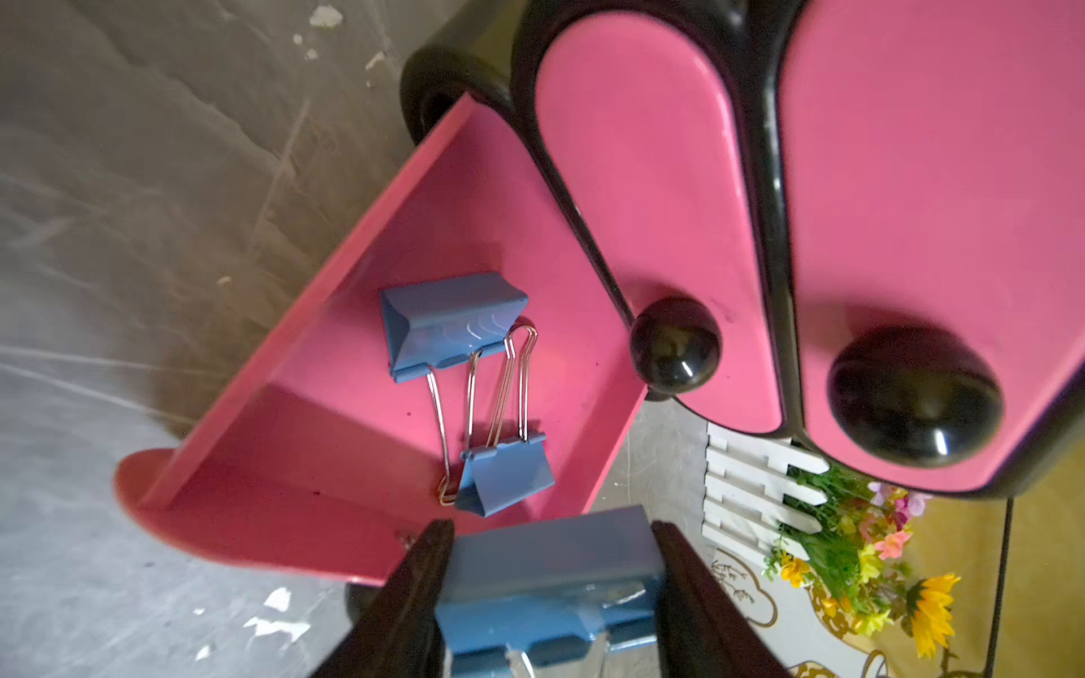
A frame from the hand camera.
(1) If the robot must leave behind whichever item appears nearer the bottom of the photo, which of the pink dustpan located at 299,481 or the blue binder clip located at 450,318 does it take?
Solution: The blue binder clip
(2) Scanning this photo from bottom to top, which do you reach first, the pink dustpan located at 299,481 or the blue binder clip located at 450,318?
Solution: The pink dustpan
